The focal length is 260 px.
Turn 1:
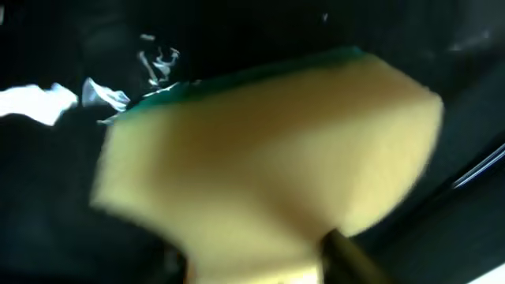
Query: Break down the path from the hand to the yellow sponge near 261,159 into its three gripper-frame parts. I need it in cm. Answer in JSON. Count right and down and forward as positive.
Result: {"right_cm": 0.3, "down_cm": -4.0, "forward_cm": -1.4}
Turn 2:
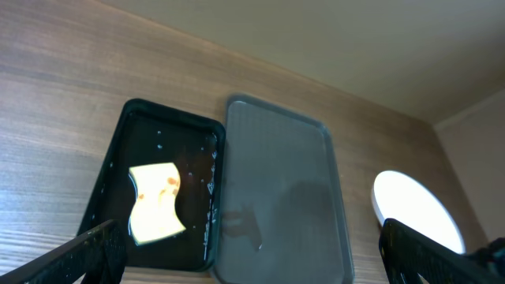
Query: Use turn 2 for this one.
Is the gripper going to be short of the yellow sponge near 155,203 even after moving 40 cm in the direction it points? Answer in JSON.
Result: {"value": false}
